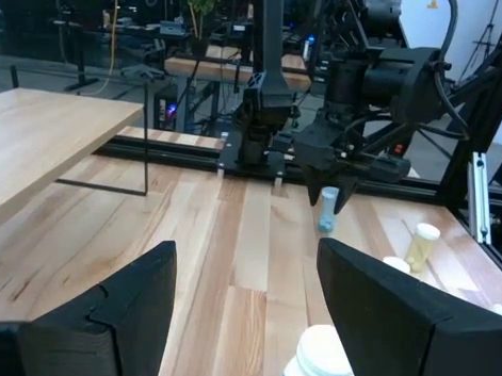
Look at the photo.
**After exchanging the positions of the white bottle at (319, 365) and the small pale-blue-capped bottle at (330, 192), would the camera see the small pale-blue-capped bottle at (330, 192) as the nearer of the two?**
yes

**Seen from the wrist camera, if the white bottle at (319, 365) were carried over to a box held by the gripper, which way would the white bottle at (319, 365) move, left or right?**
left

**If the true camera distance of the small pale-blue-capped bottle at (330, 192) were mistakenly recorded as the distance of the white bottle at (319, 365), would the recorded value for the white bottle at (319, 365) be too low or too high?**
too high

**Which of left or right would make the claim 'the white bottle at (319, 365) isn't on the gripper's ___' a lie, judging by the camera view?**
right

